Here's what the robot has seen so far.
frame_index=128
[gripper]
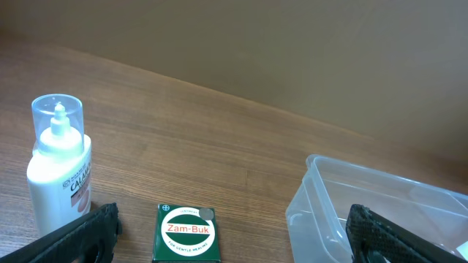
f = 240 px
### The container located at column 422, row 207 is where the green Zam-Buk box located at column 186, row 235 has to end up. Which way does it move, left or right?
right

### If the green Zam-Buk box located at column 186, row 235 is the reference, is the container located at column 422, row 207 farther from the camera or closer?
farther

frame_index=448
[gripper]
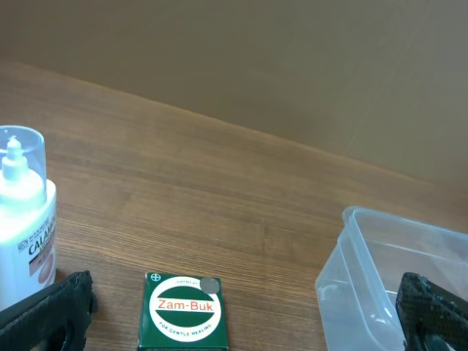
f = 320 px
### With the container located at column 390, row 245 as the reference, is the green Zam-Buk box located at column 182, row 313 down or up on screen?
down

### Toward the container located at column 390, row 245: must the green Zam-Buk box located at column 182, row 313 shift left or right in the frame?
right

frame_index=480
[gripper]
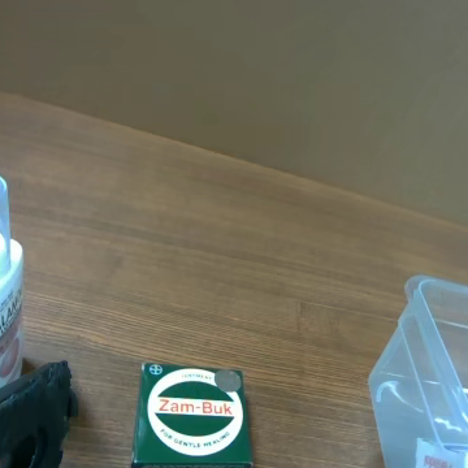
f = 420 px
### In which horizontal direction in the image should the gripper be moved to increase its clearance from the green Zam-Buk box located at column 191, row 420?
right

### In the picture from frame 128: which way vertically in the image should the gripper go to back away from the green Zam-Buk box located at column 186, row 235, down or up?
up

